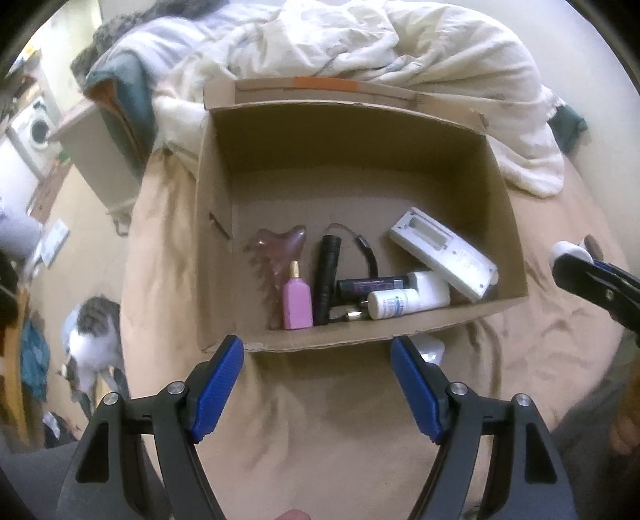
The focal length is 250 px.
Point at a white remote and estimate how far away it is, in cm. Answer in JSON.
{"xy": [444, 253], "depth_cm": 23.0}
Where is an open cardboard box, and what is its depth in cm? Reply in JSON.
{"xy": [352, 128], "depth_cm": 20.3}
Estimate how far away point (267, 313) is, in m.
0.236
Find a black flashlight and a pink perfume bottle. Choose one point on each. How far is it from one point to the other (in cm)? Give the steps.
Black flashlight: pixel (327, 276), depth ≈ 23.6 cm
Pink perfume bottle: pixel (297, 299), depth ≈ 21.7 cm
Offset in the image plane ≈ 3.4 cm
Depth offset = 23.6 - 21.7 = 1.9 cm
Distance = √(offset in the image plane² + depth offset²) = √(3.4² + 1.9²) = 3.9 cm
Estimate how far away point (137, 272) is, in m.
0.254
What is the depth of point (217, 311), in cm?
17.3
